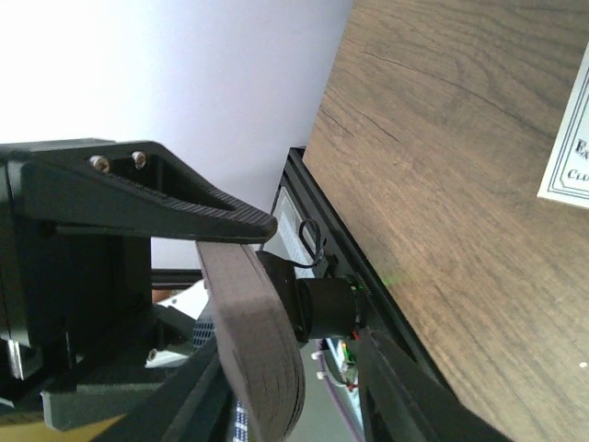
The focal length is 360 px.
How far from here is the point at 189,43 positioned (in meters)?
0.470

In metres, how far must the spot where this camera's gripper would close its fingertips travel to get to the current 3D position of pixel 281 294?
0.224

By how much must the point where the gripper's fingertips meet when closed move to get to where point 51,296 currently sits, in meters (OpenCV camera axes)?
(-0.087, -0.008, 0.031)

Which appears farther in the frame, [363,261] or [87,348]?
[363,261]

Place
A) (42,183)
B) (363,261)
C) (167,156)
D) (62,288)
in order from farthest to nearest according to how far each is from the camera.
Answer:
(363,261) → (167,156) → (62,288) → (42,183)

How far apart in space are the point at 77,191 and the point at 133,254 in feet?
0.206

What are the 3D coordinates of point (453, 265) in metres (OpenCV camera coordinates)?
(0.125, 0.035, 0.277)

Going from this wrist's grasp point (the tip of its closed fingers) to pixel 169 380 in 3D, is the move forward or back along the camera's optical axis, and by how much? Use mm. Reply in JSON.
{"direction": "back", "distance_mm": 30}

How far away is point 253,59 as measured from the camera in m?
0.504

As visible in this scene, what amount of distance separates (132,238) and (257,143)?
0.444 metres

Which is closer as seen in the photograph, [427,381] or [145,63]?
[427,381]

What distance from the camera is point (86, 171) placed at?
0.111 meters

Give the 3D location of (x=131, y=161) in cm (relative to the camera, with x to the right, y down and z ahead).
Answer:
(-6.3, -2.3, 13.9)

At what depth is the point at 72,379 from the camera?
136 mm

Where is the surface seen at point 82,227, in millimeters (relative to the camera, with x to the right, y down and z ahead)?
(-68, 2, 116)

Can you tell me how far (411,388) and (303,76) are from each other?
0.536 metres

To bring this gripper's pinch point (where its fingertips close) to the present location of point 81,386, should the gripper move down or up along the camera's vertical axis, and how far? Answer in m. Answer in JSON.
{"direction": "down", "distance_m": 0.027}

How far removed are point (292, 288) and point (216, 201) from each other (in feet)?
0.689

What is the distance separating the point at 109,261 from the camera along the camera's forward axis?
0.157 m

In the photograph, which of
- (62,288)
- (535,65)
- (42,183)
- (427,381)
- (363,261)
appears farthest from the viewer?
(363,261)

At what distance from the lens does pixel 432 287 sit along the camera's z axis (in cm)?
29.6

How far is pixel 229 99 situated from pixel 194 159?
0.364 ft

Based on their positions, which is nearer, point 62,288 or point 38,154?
point 38,154

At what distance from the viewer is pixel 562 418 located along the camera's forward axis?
0.201 meters

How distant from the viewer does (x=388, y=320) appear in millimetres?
337

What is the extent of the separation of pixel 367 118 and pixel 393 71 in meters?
0.055

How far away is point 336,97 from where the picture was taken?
18.30 inches
